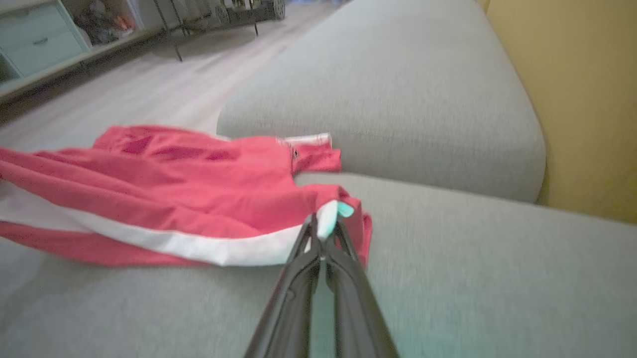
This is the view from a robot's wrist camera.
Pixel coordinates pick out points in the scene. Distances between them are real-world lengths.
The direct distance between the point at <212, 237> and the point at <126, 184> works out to 9.2 cm.
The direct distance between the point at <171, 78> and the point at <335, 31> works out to 139.9 cm.
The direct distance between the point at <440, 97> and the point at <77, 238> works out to 44.3 cm.
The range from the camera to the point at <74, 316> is 14.7 cm.
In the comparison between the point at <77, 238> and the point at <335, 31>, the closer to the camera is the point at <77, 238>.
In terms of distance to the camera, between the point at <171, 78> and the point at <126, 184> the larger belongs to the point at <171, 78>.
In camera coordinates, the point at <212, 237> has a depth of 16.7 cm.
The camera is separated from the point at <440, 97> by 36.4 cm.
